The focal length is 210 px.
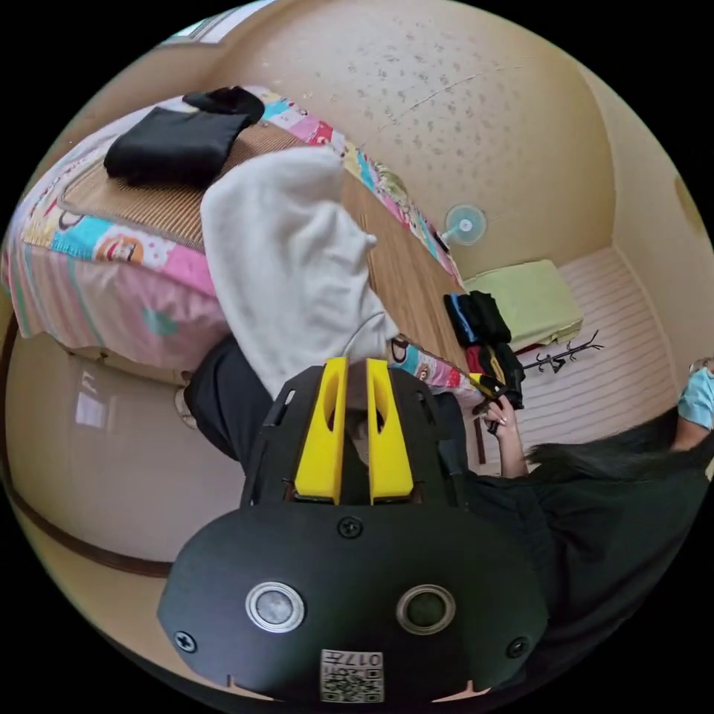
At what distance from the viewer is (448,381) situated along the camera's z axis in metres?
0.65

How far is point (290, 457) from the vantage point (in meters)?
0.07

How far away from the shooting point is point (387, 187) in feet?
3.22

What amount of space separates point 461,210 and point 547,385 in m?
1.90

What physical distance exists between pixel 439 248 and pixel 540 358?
155.8cm

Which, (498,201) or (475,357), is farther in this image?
(498,201)

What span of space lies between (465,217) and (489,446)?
2507mm

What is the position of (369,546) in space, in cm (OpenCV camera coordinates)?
(0.2, 4.7, 4.1)

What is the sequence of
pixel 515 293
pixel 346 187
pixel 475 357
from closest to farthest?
pixel 346 187 < pixel 475 357 < pixel 515 293

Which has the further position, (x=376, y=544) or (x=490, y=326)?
(x=490, y=326)

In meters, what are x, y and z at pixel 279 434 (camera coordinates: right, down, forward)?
(-0.033, 0.028, 0.077)

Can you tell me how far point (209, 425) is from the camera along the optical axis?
0.25 m

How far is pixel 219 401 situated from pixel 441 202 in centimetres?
194.2

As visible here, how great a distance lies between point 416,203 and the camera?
1356 millimetres

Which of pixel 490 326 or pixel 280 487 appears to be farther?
pixel 490 326

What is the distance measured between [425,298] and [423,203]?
49.88 inches

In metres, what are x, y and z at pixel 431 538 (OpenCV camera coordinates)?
(0.019, 0.046, 0.042)

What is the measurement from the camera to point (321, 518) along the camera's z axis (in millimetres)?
47

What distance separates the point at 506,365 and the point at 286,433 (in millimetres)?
991

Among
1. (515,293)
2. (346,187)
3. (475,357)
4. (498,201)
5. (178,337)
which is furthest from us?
(515,293)

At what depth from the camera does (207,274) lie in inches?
8.08

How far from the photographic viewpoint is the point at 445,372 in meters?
0.63

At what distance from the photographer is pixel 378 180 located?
37.50 inches
